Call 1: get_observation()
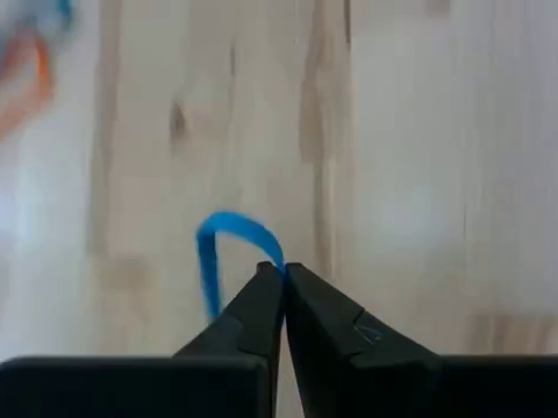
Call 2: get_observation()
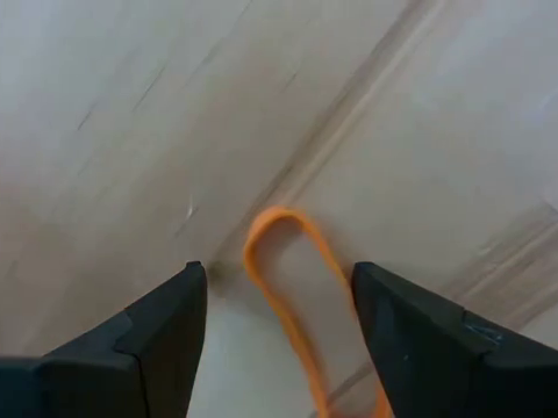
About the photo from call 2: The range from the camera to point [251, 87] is 3.9 in.
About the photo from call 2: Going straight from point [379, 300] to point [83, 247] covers 3.3 in.
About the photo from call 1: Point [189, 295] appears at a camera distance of 6.9 in.
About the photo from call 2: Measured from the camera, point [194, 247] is 4.3 in away.
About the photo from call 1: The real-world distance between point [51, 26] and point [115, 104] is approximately 2.6 in.
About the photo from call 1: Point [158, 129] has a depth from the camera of 7.3 in.
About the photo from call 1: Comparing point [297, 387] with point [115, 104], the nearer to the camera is point [297, 387].
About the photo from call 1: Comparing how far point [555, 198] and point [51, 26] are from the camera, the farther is point [51, 26].
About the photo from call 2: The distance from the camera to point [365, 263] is 4.2 in.
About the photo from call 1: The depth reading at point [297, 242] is 6.7 in.
